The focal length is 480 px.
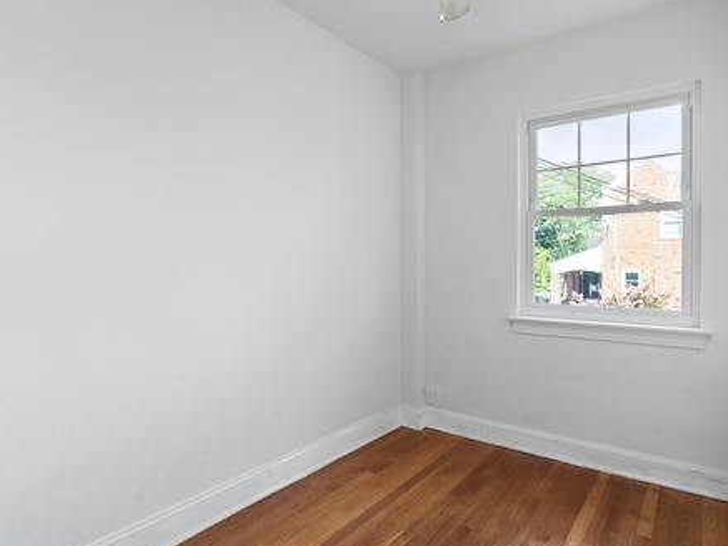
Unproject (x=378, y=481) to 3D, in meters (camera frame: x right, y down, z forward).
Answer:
(0.08, 1.15, 2.62)

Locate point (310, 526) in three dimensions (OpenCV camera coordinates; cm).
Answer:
(-24, 117, 219)

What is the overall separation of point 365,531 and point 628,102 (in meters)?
2.67

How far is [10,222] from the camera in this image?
1.62 m

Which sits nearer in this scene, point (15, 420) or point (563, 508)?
point (15, 420)

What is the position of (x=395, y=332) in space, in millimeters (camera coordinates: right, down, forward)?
(231, 428, 3447)

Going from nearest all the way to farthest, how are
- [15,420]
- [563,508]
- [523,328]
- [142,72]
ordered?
1. [15,420]
2. [142,72]
3. [563,508]
4. [523,328]

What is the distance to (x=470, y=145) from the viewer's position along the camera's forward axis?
127 inches

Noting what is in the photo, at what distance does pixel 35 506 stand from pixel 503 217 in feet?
9.03

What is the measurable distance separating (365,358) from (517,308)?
104cm

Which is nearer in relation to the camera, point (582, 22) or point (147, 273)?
point (147, 273)

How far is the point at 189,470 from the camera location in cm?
215

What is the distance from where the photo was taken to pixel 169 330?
2066 mm

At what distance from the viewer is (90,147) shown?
1810mm

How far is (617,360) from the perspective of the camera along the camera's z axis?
2716 millimetres

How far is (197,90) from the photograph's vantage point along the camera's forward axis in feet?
7.10

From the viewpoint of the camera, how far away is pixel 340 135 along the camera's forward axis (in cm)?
298

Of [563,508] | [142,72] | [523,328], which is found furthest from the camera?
[523,328]

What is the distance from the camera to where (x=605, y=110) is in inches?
110

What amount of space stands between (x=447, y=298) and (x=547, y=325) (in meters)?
0.70

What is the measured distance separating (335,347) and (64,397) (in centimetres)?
151

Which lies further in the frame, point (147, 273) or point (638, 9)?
point (638, 9)

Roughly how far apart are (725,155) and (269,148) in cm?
233
